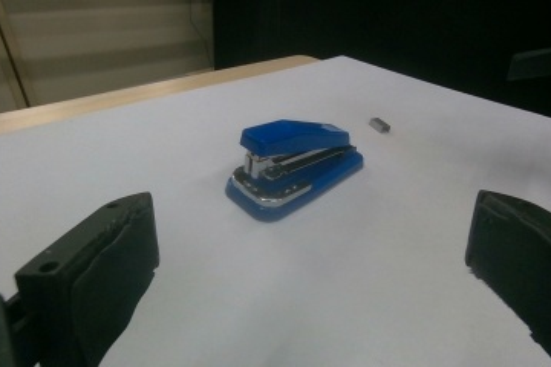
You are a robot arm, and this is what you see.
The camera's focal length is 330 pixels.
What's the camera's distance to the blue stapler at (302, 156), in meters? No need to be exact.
About 0.28m

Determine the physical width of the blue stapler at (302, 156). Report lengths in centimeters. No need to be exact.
About 7cm

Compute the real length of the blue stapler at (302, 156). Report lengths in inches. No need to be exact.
About 4in

